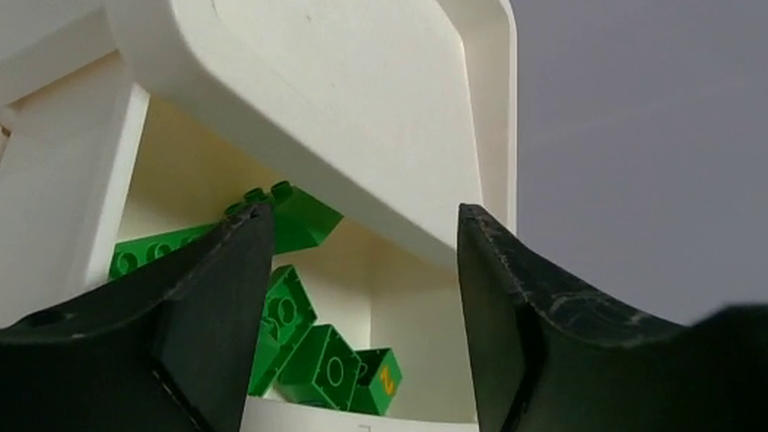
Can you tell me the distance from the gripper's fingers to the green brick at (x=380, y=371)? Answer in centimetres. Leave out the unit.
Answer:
13.0
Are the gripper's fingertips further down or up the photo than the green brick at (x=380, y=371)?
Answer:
up
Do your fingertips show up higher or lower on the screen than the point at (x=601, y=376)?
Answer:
higher
